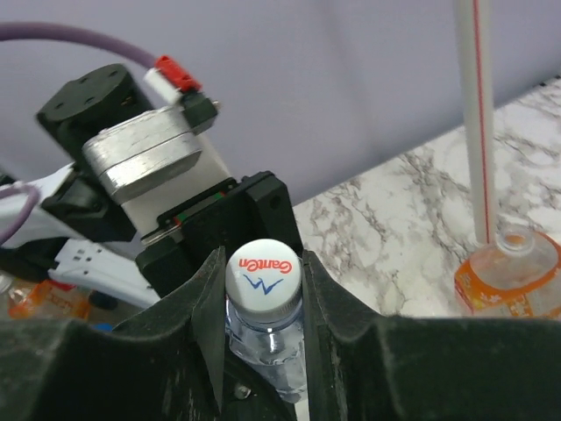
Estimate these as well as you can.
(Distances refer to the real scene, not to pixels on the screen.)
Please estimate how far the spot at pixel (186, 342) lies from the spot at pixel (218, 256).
About 7 cm

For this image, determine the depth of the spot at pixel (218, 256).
About 13 cm

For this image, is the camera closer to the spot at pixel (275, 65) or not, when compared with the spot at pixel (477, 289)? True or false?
False

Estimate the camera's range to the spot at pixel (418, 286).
About 53 cm

